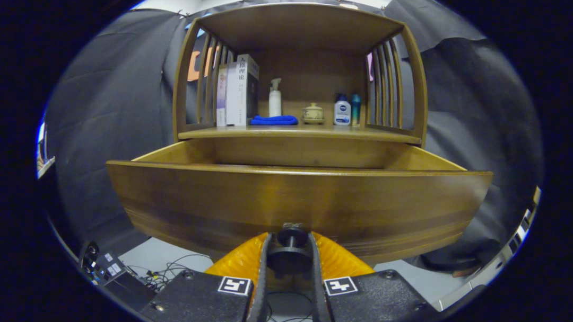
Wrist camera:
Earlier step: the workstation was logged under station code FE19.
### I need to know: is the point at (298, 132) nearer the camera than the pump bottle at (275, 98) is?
yes

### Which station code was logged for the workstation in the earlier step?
The station code logged was FE19.

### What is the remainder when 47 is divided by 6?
The remainder is 5.

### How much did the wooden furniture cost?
The photo can't tell.

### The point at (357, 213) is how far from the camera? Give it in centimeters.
13.2

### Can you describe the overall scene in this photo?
A wooden unit with an open shelf and a pulled-out drawer stands in front of dark fabric. The shelf holds a few books or boxes, some bottles, a small lidded pot and a blue cloth. A gripper with orange-yellow pads reaches in from the bottom of the picture.

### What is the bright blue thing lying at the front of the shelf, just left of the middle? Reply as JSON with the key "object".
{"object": "folded cloth"}

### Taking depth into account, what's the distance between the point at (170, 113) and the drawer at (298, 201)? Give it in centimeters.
107.3

